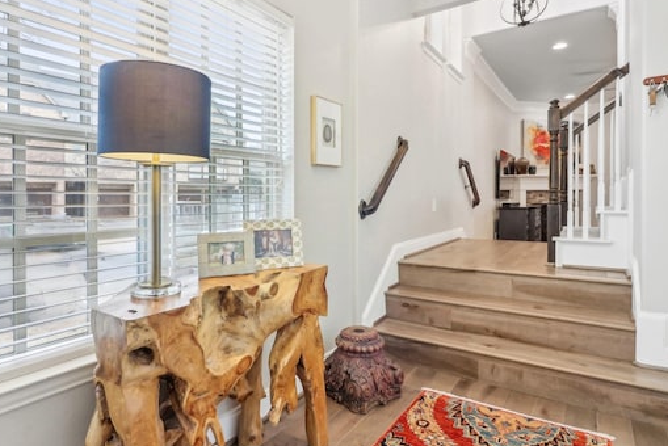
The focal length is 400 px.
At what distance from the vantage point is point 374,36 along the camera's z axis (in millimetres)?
2821

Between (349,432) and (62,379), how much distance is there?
1286 millimetres

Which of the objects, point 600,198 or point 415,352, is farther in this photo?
point 600,198

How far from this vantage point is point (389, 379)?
2.23 m

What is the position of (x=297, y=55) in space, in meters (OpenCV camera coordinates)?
(-0.20, -0.90, 2.10)

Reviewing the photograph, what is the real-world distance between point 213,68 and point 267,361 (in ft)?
4.70

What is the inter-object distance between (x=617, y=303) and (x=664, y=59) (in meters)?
1.43

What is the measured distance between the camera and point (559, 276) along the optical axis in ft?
9.12

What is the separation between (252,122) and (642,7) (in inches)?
87.3

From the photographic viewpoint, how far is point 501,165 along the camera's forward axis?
7.15 metres

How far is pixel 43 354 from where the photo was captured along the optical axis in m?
1.19

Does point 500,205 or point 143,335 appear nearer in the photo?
point 143,335

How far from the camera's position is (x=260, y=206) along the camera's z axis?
6.59 ft

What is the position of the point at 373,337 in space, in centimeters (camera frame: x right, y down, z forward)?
(22, 65, 230)

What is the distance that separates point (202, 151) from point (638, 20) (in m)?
2.71

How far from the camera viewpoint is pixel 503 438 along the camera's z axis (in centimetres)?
189

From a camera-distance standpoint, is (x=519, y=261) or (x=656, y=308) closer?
(x=656, y=308)

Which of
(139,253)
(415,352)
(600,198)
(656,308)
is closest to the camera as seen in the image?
(139,253)

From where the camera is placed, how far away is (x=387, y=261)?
3.20 m

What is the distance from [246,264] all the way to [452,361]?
1.65 metres

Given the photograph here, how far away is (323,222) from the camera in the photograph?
238 centimetres

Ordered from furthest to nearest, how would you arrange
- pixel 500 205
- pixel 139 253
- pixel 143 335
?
pixel 500 205, pixel 139 253, pixel 143 335

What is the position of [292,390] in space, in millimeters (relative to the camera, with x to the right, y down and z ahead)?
(-173, 673, 1624)
